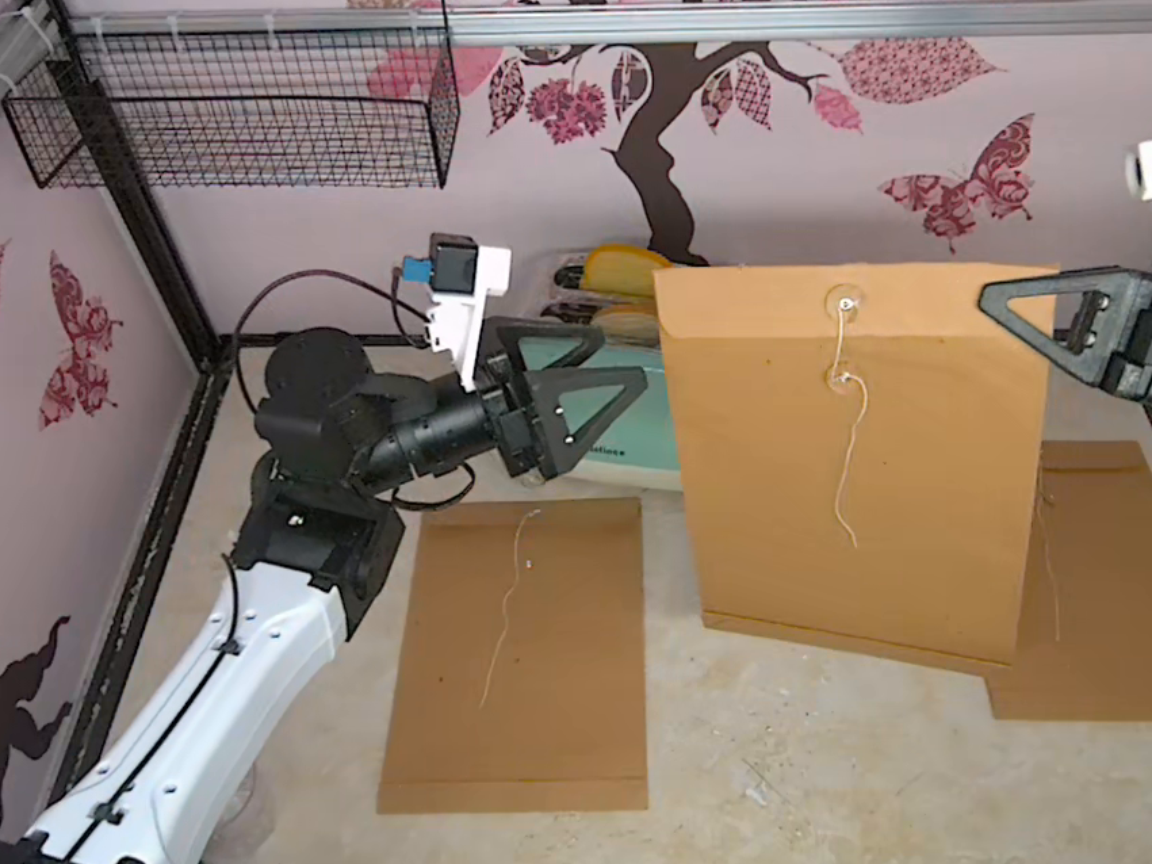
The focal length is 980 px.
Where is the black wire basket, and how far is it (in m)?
(353, 80), 0.951 m
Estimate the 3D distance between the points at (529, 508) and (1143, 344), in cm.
65.8
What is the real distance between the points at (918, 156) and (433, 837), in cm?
85.0
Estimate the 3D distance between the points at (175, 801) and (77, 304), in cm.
72.7
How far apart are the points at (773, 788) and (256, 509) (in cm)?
53.5
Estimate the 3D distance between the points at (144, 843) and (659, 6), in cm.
81.6
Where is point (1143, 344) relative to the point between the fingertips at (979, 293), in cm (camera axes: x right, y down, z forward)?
8.4, 3.1, -1.9
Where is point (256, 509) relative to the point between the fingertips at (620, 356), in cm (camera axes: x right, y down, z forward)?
-22.0, 9.7, -6.3
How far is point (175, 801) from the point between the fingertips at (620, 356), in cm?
36.5
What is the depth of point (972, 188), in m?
1.124
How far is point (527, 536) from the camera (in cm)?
104.3
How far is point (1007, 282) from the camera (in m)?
0.555
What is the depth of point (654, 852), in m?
0.848
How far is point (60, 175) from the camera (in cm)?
87.6
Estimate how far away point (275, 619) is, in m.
0.522
